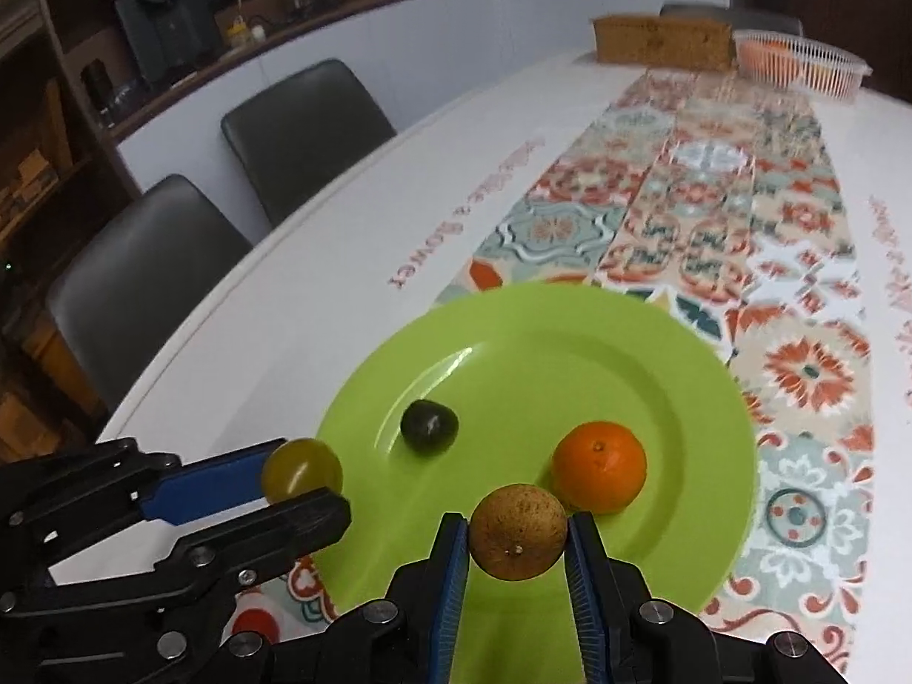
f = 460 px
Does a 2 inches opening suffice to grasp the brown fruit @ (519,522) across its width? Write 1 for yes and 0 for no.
1

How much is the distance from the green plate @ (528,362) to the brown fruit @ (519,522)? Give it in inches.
6.0 inches

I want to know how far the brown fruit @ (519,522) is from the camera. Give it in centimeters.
11.0 centimeters

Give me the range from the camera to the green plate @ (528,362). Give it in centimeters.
25.3 centimeters

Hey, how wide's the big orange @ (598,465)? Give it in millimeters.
39 millimeters

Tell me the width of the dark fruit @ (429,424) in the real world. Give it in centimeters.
2.9 centimeters

